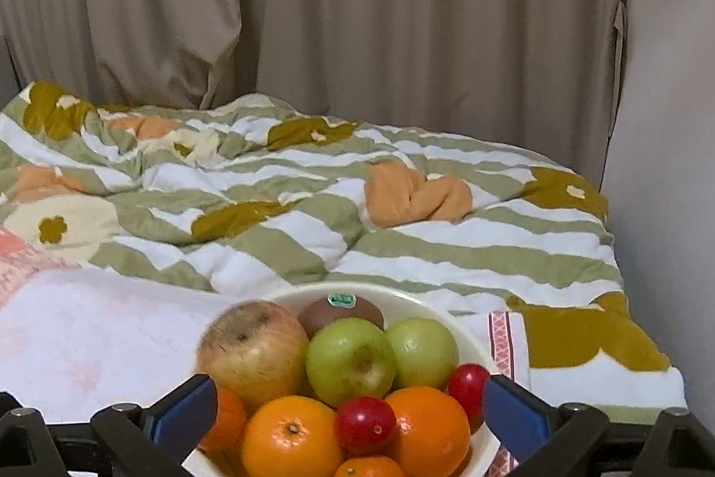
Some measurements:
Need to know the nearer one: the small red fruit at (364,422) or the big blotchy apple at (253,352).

small red fruit

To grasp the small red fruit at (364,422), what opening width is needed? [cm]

3.1

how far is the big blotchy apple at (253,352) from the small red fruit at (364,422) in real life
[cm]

7.6

